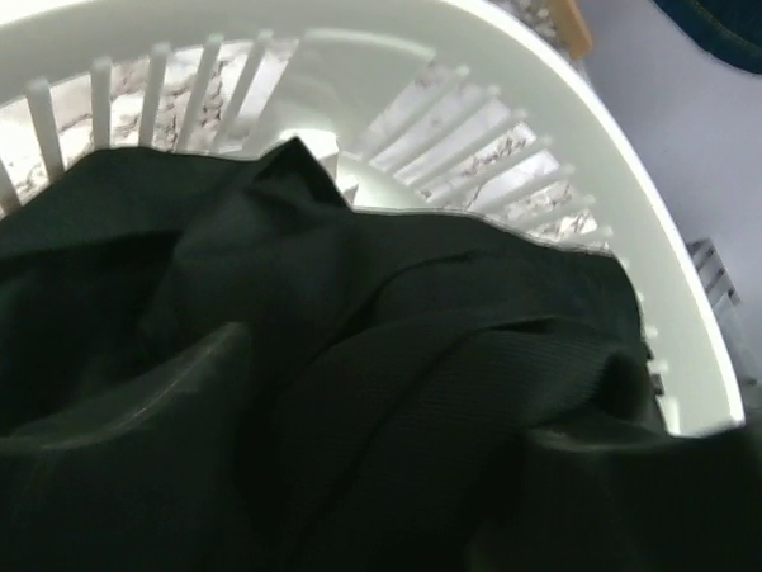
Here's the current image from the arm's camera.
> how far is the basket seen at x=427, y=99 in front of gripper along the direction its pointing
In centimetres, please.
17.4
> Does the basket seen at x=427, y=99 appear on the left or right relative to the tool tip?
right
